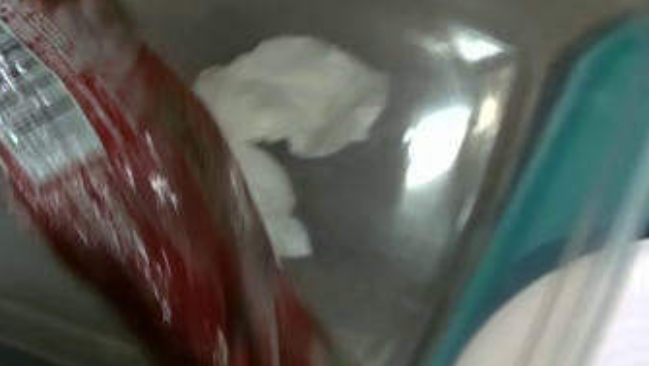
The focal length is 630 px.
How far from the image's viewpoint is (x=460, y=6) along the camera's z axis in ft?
0.774

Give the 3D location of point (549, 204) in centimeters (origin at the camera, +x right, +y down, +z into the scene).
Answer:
(8.7, 0.8, 24.3)

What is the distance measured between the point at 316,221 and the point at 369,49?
0.070 metres

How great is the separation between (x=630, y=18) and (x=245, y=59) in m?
0.145

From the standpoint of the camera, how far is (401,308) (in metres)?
0.250

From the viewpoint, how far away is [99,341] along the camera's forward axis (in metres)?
0.259

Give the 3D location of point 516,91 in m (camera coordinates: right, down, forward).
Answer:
(0.072, -0.034, 0.237)

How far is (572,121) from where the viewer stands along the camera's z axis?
238 millimetres

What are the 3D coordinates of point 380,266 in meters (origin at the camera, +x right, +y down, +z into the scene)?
(0.022, 0.033, 0.249)

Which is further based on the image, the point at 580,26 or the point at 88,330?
the point at 88,330

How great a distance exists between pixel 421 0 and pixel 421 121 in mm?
45

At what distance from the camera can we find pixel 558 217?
243mm

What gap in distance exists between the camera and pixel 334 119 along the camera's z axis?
0.789 feet

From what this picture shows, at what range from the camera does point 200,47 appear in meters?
0.244

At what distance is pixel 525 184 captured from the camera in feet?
0.791

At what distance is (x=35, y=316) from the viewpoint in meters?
0.259

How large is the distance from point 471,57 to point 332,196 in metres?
0.075

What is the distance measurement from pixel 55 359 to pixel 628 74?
25.5 centimetres

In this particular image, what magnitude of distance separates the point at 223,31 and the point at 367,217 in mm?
91
